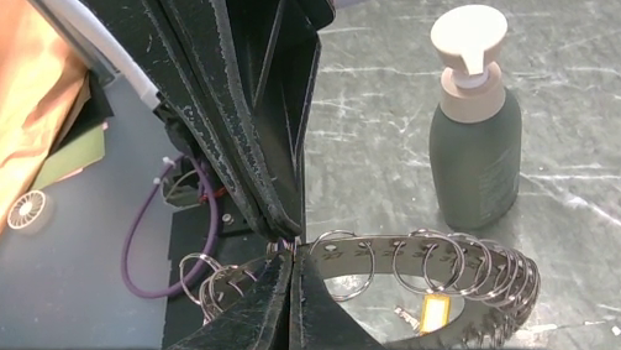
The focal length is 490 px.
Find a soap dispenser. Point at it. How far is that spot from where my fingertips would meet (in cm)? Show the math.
Where the fingertips would meet: pixel (292, 263), depth ≈ 14.9 cm
Soap dispenser: pixel (475, 130), depth ≈ 35.8 cm
Forward = object depth - fingertip depth = 35.8 - 14.9 = 20.9 cm
Right of the fingertips ≈ 12.8 cm
Down from the fingertips ≈ -7.2 cm
Distance = sqrt(forward^2 + right^2 + down^2) = sqrt(20.9^2 + 12.8^2 + (-7.2)^2) = 25.5 cm
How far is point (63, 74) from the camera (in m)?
0.77
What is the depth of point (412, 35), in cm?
63.4
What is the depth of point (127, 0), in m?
0.13
